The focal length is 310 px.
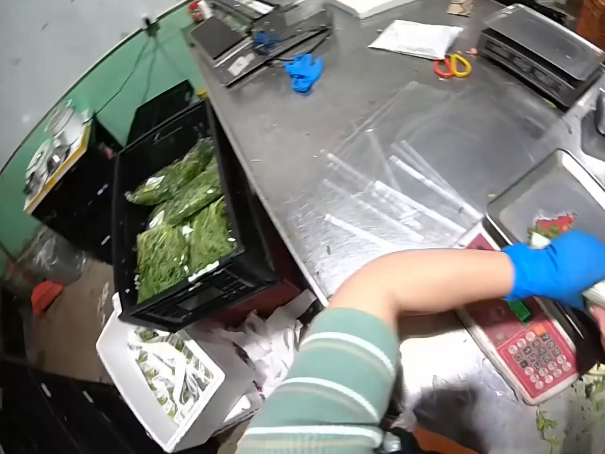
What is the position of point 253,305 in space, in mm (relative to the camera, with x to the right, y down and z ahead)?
(-208, 322, 1250)

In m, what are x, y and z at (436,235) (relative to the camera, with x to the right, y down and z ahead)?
(0.247, 0.017, 0.544)

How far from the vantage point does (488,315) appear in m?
0.42

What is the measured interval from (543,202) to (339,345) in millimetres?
426

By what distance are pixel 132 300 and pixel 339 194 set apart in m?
0.60

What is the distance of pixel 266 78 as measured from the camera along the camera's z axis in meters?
0.92

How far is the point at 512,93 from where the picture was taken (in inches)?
24.42

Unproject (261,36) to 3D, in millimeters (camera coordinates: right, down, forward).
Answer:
(-150, -583, 837)

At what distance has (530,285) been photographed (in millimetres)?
254

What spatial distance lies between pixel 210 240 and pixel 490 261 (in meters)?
0.61

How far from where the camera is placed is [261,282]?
788 mm

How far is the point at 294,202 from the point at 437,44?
606mm

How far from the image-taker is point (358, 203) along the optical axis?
0.62 meters

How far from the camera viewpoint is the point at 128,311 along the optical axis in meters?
0.67

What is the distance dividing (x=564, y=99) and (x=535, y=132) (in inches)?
6.11

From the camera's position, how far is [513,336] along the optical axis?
38.5cm

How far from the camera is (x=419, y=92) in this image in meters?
0.70
